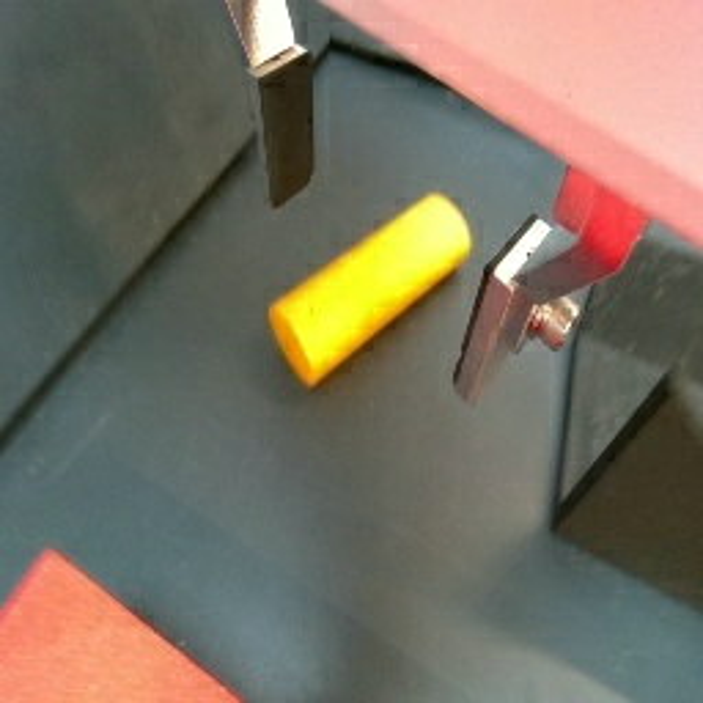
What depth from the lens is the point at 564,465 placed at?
0.172 m

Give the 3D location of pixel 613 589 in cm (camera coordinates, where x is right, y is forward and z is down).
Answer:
(9.9, 15.6, 6.5)

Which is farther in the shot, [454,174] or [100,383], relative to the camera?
[454,174]

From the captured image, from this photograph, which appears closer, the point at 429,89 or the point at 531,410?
the point at 531,410

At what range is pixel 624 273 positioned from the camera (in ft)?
0.636

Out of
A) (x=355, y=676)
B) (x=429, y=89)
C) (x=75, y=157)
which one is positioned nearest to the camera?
(x=355, y=676)

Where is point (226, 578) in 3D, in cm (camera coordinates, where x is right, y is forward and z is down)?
(-4.2, 15.4, 6.1)

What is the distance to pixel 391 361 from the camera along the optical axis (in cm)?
20.1

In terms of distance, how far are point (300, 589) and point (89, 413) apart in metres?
0.108

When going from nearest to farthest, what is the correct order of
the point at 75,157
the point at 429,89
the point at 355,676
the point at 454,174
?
1. the point at 355,676
2. the point at 75,157
3. the point at 454,174
4. the point at 429,89

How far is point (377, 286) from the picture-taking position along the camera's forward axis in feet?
0.632

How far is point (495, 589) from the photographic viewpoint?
155 mm

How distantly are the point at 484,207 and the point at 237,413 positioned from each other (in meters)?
0.170

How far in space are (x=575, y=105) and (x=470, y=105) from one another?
0.280 m

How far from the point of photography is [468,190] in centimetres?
26.3

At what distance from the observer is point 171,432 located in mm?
181

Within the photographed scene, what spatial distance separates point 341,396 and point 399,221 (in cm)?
7.3

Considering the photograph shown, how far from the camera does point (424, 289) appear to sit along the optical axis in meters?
0.208

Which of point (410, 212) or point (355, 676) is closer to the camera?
point (355, 676)

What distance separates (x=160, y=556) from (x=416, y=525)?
0.096 meters

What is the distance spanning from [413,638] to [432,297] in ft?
0.400

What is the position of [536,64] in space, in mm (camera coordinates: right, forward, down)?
(28, 62, -32)

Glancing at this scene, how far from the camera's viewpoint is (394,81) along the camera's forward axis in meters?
0.322
